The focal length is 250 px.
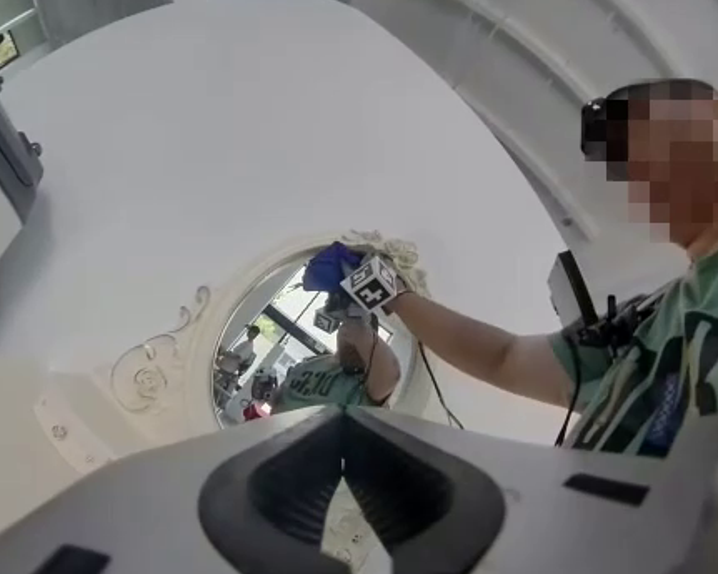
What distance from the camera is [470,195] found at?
98.5 centimetres

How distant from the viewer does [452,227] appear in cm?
85.7

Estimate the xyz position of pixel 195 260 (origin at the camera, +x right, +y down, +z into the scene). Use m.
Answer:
(-0.365, -0.060, 0.498)

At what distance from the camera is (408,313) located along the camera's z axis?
51.2 centimetres

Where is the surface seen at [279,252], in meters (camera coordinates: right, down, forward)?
(-0.189, -0.083, 0.575)

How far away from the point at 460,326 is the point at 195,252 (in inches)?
23.34

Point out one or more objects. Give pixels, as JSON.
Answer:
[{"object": "mirror", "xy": [282, 358]}]

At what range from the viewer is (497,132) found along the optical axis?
389.4 centimetres

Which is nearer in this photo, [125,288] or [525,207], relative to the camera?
[125,288]

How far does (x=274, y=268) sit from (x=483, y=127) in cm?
162.3

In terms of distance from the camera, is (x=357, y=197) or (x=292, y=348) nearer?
(x=292, y=348)

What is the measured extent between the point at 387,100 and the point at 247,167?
81.8 centimetres

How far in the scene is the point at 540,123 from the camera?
3.42 m

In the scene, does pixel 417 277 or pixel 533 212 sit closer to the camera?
pixel 417 277

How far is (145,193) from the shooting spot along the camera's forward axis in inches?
19.79

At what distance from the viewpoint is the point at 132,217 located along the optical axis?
475 millimetres

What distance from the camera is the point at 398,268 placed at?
2.239 ft

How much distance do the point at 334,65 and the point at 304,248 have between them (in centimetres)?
109.7
